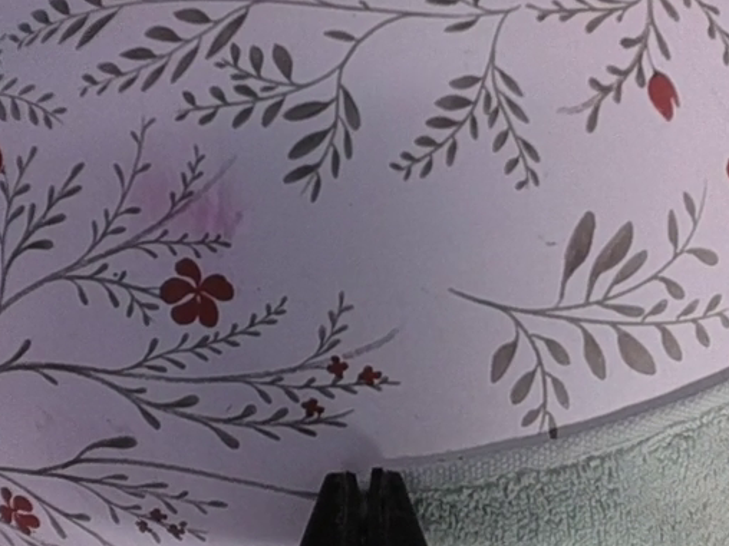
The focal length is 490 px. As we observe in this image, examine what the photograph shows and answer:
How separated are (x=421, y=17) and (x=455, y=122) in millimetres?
23

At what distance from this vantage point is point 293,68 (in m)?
0.089

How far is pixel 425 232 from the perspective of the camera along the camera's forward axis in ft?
0.302

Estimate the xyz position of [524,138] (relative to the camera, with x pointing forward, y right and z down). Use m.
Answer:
(0.090, 0.031, -0.026)

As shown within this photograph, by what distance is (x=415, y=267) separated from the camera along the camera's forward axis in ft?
0.305

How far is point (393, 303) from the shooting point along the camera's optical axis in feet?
0.307

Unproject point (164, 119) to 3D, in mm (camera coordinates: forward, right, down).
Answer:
(91, -41, -31)

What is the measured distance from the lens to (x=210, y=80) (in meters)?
0.089

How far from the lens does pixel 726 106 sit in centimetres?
8.7

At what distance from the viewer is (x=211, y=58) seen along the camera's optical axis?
3.50 inches

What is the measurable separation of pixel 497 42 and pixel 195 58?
61 millimetres

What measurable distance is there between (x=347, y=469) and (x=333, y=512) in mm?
20

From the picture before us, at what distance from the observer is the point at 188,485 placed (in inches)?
3.92

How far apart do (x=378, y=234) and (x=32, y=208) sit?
0.078 m

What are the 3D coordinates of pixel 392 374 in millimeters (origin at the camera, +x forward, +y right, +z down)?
(95, 6, 20)

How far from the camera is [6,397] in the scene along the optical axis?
9.9 cm

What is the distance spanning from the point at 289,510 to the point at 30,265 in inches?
3.18

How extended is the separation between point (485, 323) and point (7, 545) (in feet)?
0.493
